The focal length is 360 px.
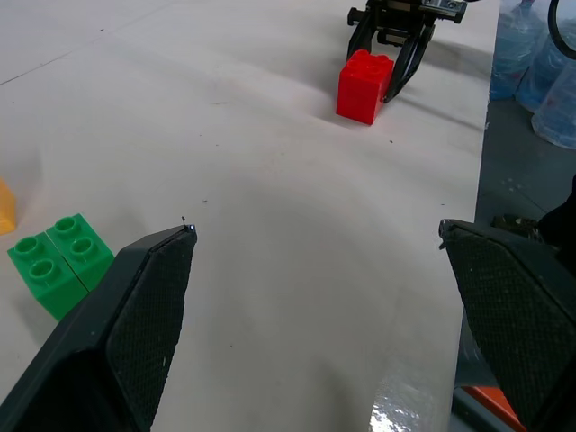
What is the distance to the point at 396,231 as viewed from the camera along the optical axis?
20.6cm

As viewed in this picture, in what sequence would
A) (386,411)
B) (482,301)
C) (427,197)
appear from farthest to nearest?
(427,197) > (386,411) > (482,301)

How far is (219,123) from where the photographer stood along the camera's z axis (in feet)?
0.892

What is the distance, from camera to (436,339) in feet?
0.540

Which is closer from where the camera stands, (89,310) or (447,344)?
(89,310)

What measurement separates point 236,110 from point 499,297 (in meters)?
0.250

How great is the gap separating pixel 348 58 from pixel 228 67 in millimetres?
111

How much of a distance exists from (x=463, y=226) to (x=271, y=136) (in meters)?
0.190

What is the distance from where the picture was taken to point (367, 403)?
0.145 metres

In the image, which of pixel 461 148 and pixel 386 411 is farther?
pixel 461 148

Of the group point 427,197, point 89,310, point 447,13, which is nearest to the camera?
point 89,310

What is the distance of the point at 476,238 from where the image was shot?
0.085 meters

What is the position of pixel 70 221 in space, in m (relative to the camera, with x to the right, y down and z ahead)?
(-0.096, 0.002, 0.156)

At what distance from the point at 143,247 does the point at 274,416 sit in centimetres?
9.8

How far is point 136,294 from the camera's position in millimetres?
65

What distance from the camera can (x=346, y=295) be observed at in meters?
0.177

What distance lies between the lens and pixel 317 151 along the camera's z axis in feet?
0.832

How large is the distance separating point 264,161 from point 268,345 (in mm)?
129

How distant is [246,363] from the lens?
0.496 ft

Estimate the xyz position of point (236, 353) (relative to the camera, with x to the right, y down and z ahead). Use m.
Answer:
(-0.022, 0.059, 0.154)

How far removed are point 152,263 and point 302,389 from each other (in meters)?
0.102

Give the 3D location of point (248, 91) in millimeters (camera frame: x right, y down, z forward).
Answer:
(-33, -108, 304)

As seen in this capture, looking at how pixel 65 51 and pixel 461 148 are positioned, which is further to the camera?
pixel 65 51
